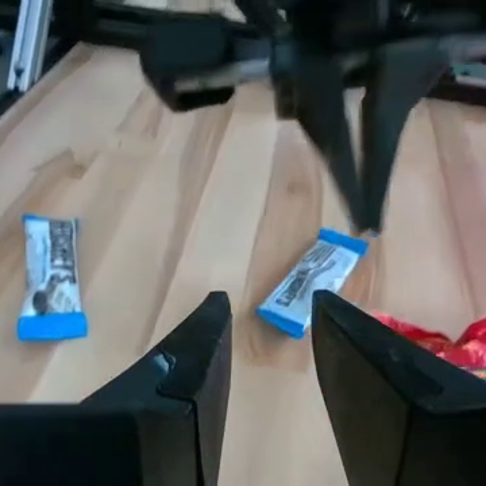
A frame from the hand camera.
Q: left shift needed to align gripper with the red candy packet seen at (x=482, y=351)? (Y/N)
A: N
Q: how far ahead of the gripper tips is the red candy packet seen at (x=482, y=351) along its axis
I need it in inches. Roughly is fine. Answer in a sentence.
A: The approach-axis offset between the TCP and the red candy packet seen at (x=482, y=351) is 4 in.
